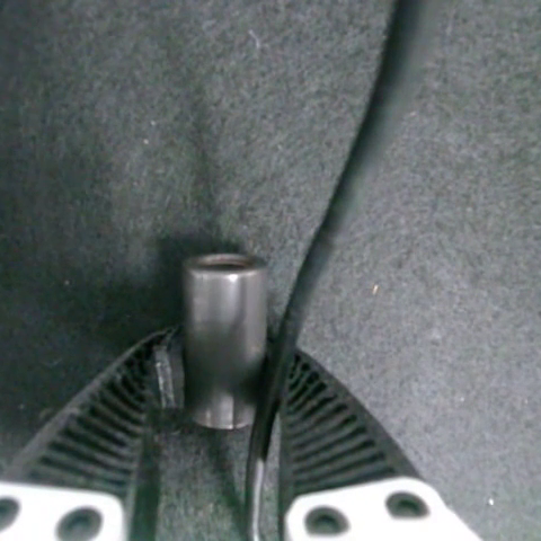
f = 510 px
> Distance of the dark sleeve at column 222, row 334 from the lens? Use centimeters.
10.5 cm
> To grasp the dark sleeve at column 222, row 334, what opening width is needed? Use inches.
0.7 in
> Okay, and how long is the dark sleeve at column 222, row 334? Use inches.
1.5 in
